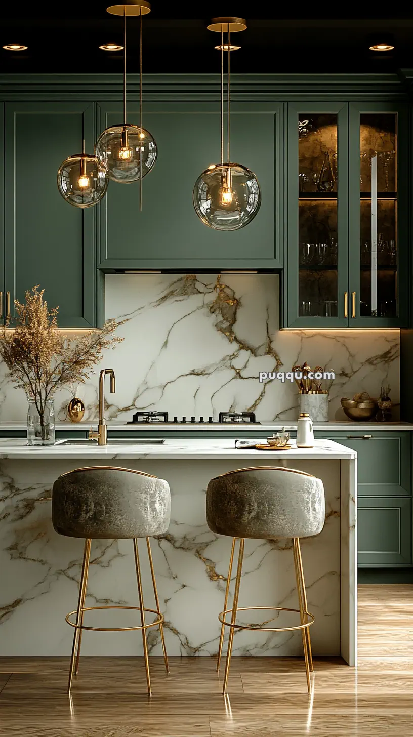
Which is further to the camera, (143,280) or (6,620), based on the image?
(143,280)

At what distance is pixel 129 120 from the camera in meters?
4.52

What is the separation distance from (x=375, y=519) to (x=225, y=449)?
1.65 m

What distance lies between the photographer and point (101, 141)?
2.76 meters

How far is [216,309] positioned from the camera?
4.89 m

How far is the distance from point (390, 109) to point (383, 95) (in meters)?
0.09

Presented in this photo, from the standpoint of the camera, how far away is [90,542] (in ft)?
9.55

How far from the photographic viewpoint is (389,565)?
4320 millimetres

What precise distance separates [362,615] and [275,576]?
2.69 feet

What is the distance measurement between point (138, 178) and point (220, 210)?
35cm

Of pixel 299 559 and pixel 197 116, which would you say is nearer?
pixel 299 559

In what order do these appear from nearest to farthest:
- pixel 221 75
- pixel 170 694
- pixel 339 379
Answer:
pixel 170 694 → pixel 221 75 → pixel 339 379

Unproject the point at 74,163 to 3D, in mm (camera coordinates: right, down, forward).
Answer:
(-504, -781, 2824)

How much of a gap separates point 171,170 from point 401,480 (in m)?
2.31

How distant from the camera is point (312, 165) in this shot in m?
4.55

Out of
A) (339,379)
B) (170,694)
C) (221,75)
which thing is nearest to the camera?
(170,694)

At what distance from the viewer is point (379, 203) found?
14.9 ft

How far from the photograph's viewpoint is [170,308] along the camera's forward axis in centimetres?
489

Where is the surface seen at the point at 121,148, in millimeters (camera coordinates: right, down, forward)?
(-313, -807, 2723)

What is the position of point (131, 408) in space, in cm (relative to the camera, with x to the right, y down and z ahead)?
(-49, 26, 488)

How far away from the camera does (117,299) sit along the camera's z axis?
16.1 feet

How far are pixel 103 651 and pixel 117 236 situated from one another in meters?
2.45

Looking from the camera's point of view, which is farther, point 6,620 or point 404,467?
point 404,467
